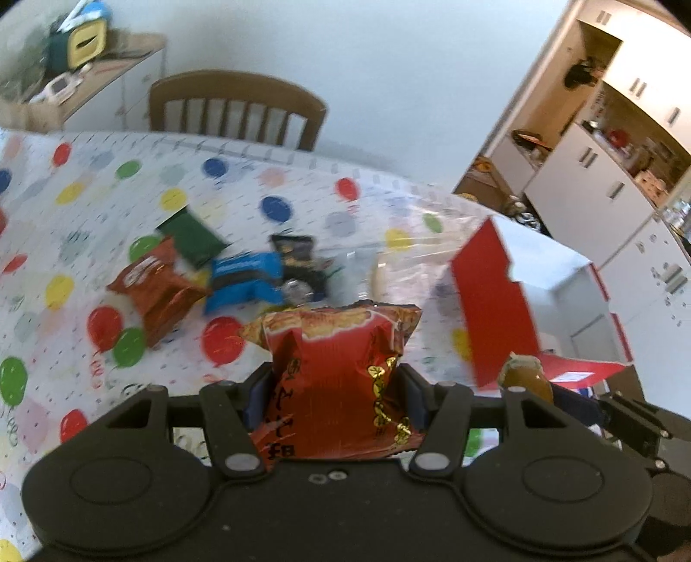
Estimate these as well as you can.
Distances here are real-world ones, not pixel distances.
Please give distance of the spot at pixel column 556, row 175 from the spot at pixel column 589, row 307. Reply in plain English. The distance is about 2118 mm.
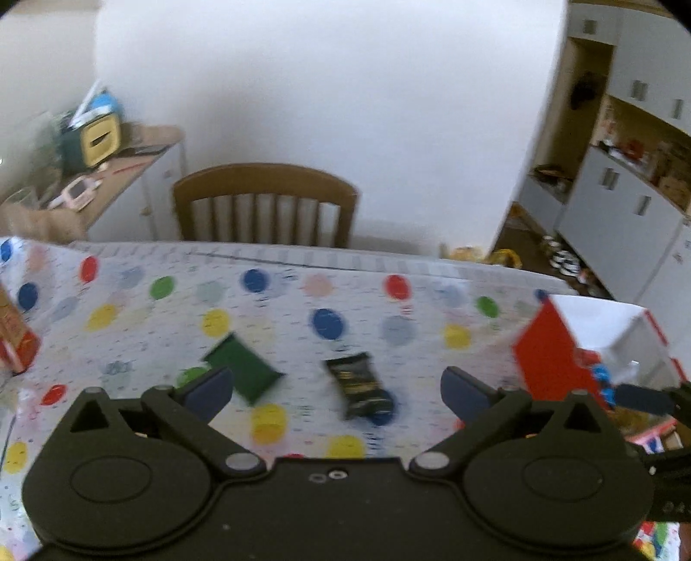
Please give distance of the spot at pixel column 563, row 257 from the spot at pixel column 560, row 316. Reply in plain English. The distance is about 2236 mm.
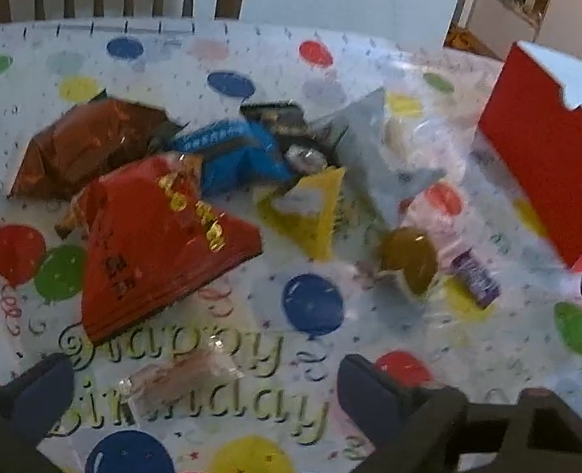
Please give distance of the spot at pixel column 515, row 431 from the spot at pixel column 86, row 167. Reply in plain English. The distance is about 247 mm.
